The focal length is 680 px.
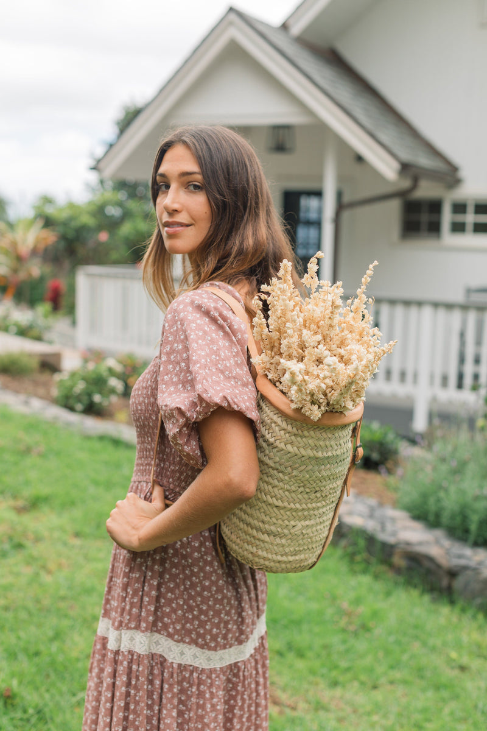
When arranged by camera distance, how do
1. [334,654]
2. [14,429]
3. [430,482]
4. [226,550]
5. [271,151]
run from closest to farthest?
[226,550]
[334,654]
[430,482]
[14,429]
[271,151]

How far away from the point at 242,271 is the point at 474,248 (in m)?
7.96

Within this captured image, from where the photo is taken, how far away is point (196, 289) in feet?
5.07

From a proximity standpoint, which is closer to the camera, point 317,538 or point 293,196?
point 317,538

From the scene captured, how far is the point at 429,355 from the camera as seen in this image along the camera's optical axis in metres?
7.60

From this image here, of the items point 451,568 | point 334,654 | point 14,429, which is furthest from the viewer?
point 14,429

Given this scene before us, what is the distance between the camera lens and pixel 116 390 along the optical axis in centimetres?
792

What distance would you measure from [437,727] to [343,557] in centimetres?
161

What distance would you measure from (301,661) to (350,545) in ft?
4.31

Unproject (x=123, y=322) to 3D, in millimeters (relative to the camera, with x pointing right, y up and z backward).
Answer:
(-1792, 643, -10141)

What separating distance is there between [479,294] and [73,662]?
6.96 meters

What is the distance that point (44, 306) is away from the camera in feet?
49.8

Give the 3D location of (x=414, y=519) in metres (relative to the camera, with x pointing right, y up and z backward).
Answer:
(1.19, -1.07, -4.70)

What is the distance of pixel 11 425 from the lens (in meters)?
6.64

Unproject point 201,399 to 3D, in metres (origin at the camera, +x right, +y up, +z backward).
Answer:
(-0.08, -0.07, -1.34)

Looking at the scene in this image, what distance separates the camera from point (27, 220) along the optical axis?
20.2 meters

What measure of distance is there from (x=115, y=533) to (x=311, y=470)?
522mm

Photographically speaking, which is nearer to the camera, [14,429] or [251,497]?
[251,497]

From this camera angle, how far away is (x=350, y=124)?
7105 millimetres

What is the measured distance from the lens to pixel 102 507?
489 cm

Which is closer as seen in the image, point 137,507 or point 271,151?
point 137,507

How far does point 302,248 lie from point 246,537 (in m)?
9.62

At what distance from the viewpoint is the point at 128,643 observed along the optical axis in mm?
1649
